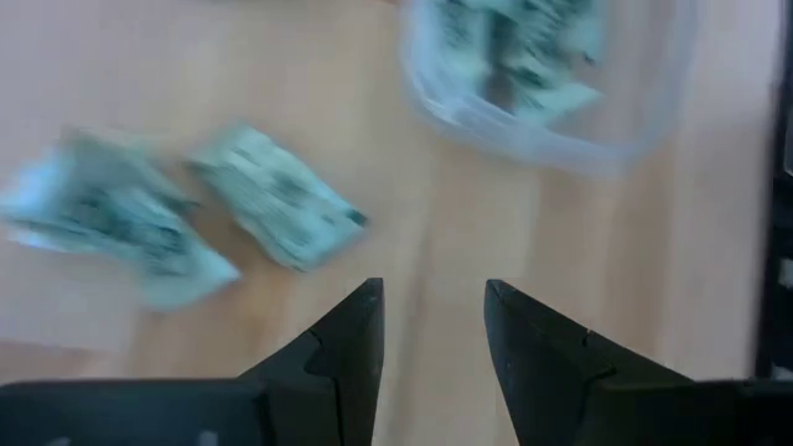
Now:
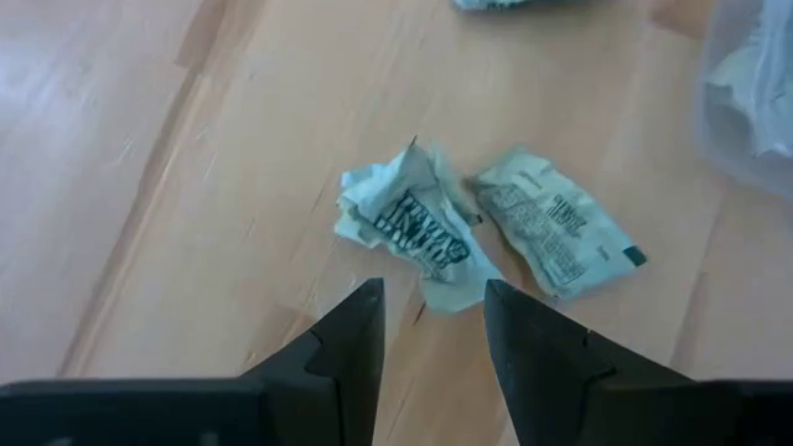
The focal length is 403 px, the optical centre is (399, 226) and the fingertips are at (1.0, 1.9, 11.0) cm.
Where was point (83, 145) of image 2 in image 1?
out of view
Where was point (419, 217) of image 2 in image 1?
[117, 213]
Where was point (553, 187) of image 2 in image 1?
[271, 164]
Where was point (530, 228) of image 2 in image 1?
[253, 206]
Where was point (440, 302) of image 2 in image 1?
[171, 295]
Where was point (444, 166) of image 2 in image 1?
[135, 156]
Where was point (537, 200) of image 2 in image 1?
[255, 178]
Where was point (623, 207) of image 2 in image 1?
[338, 172]
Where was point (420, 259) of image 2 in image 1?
[134, 255]
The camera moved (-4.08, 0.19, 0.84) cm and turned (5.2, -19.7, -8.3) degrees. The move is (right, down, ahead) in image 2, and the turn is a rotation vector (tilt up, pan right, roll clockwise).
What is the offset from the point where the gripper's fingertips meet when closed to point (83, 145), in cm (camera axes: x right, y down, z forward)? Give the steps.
In image 1: out of view, so can't triangulate
Depth: about 14.0 cm
Right of the camera: about -11.2 cm
Down from the camera: about -2.9 cm
From the fingertips = (right, down, depth) - fingertips = (-11.2, -2.9, 14.0) - (1.0, 1.9, 11.0) = (-12.2, -4.8, 3.0) cm
Would the fingertips close on that exact spot? no
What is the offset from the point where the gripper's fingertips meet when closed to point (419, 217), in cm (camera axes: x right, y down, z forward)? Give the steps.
In image 1: (117, 213)
Lens distortion: small
Corrected for the turn = (117, 213) rotated by (-5.2, 19.7, 8.3) degrees = (290, 224)
Disparity in x = 290 - 419 = -129 px
Pixels from centre = 290 - 399 = -109 px
Depth = (focal length * move right - pixels from centre * move ahead) / disparity = (403 * (-4.08) - (-109) * 0.84) / (-129) = (-1644.24 - (-91.56)) / (-129) = -1552.68 / (-129) = 12.0 cm
Right of the camera = (x - centre x) * depth / focal length = (419 - 399) * 12.0 / 403 = 0.6 cm
Down from the camera = (y - centre y) * depth / focal length = (217 - 226) * 12.0 / 403 = -0.3 cm
From the fingertips = (right, down, depth) - fingertips = (0.6, -0.3, 12.0) - (1.0, 1.9, 11.0) = (-0.4, -2.2, 1.0) cm
Would the fingertips close on that exact spot? no
